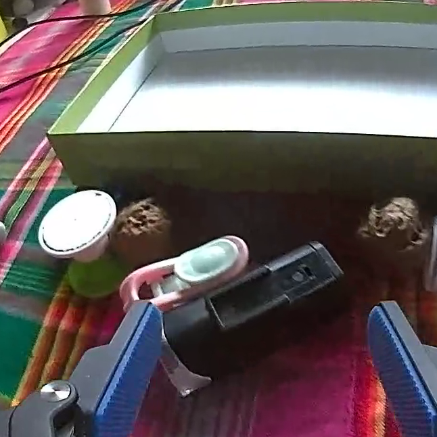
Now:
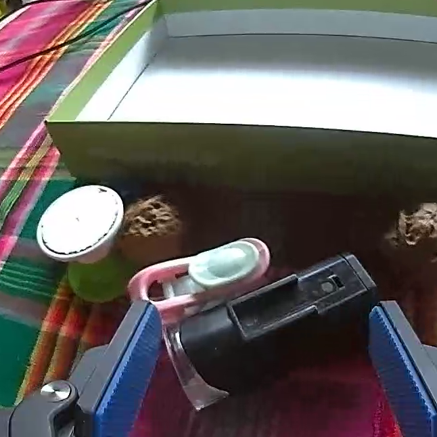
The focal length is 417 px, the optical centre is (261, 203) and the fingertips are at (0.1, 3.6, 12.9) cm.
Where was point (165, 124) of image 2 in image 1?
[160, 133]
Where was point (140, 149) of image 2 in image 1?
[136, 156]
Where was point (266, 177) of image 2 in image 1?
[253, 178]
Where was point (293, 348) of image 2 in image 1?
[269, 336]
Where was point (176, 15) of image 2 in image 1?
[172, 31]
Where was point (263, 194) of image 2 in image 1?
[249, 194]
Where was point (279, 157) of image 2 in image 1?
[266, 160]
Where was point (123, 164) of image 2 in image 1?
[120, 171]
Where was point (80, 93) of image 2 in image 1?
[81, 106]
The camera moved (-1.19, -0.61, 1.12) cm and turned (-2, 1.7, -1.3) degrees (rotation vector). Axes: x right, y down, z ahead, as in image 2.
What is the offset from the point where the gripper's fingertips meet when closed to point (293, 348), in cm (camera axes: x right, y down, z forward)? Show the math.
In image 1: (269, 336)
Lens distortion: small
With the camera's turn undone = (269, 336) rotated by (2, -1.7, 1.3) degrees = (254, 320)
Disparity in x = 254 − 293 = -39 px
Pixels from centre = 254 − 261 = -7 px
Depth = (focal length × move right − pixels from centre × move ahead) ÷ disparity = (417 × (-1.19) − (-7) × 1.12) ÷ (-39) = (-496.23 − (-7.84)) ÷ (-39) = -488.39 ÷ (-39) = 12.5 cm
Right of the camera ≈ 1.0 cm
Down from the camera ≈ 4.5 cm
Offset = (right, down, depth) − fingertips = (1.0, 4.5, 12.5) − (0.1, 3.6, 12.9) = (0.9, 0.9, -0.4) cm
Between the fingers? yes
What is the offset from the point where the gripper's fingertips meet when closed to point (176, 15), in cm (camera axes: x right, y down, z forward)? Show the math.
In image 1: (172, 31)
Lens distortion: significant, but it mostly cancels in the depth
With the camera's turn undone = (172, 31) rotated by (2, -1.7, 1.3) degrees = (162, 10)
Disparity in x = 162 − 176 = -14 px
Pixels from centre = 162 − 261 = -99 px
Depth = (focal length × move right − pixels from centre × move ahead) ÷ disparity = (417 × (-1.19) − (-99) × 1.12) ÷ (-14) = (-496.23 − (-110.88)) ÷ (-14) = -385.35 ÷ (-14) = 27.5 cm
Right of the camera ≈ -6.1 cm
Down from the camera ≈ -13.6 cm
Offset = (right, down, depth) − fingertips = (-6.1, -13.6, 27.5) − (0.1, 3.6, 12.9) = (-6.2, -17.2, 14.6) cm
Between the fingers? no
